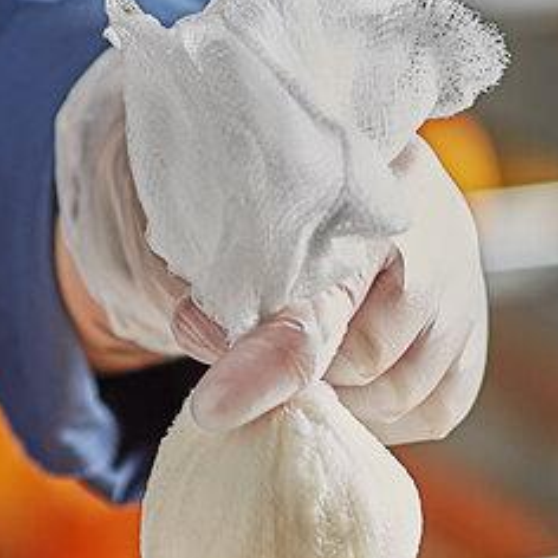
Weighing the white disposable glove at (327, 334) against the point at (57, 247) for camera distance, the nearer is the white disposable glove at (327, 334).
A straight line from the cheesecloth bag at (273, 121) to the white disposable glove at (327, 334) would be 7.2 centimetres long.
The distance between the lens and the cheesecloth bag is 82.6 centimetres.
